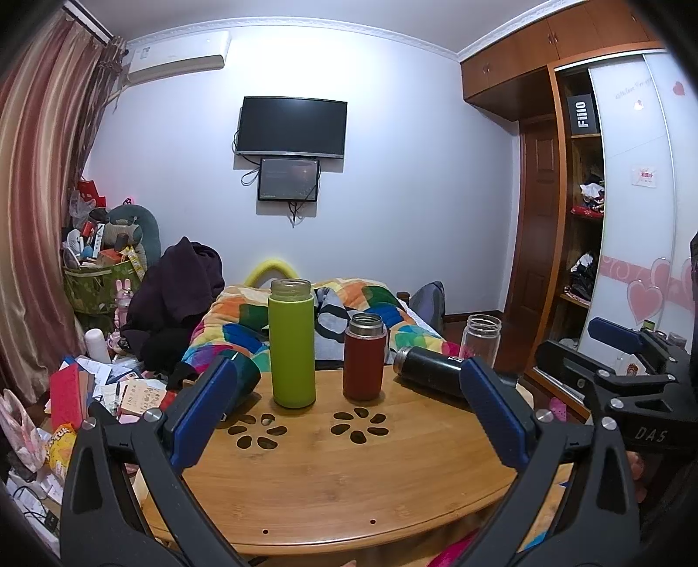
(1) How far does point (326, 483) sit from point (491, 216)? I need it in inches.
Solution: 102.9
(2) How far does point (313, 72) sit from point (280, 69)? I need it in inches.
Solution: 9.9
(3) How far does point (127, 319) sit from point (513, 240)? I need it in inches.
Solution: 123.3
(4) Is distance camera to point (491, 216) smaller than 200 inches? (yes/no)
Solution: Yes.
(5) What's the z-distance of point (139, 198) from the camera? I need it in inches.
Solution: 59.4
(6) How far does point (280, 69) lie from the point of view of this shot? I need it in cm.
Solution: 150.0
